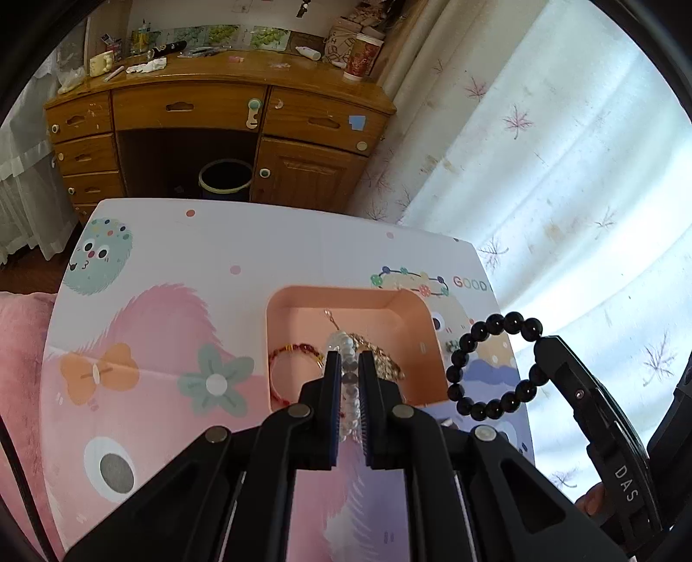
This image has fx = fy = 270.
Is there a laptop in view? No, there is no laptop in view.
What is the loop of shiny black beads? It looks like a beaded bracelet.
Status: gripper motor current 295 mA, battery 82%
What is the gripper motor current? The gripper motor current is 295 mA.
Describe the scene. Two black grippers reach over a table with a cartoon-printed top, where a peach tray holds some beaded jewellery. One gripper is at the tray and the other, on the right, has a black bead bracelet at its tip. Behind the table are a wooden desk with drawers, a waste bin and pale patterned curtains.
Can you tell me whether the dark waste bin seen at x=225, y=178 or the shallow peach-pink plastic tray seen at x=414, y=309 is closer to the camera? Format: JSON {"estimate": "shallow peach-pink plastic tray"}
